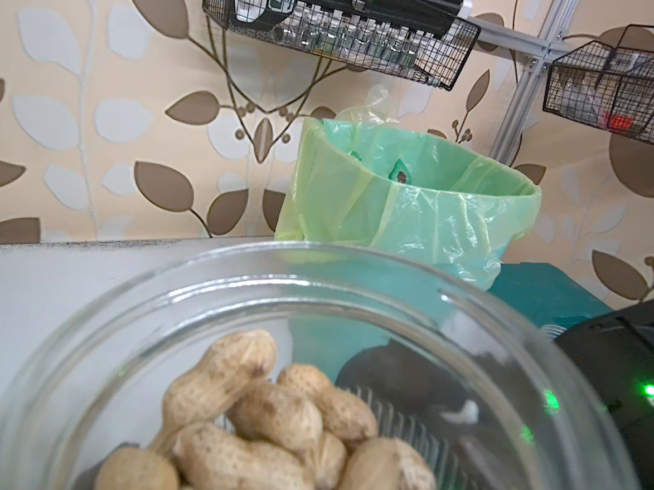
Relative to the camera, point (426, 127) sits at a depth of 0.828 m.
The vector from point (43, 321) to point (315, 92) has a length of 0.528 m.
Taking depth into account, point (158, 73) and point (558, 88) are 0.667 m apart.
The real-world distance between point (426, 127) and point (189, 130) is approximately 0.501 m.
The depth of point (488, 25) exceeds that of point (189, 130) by 0.153 m.
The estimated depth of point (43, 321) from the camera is 0.424 m.
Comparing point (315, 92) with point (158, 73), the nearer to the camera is point (158, 73).
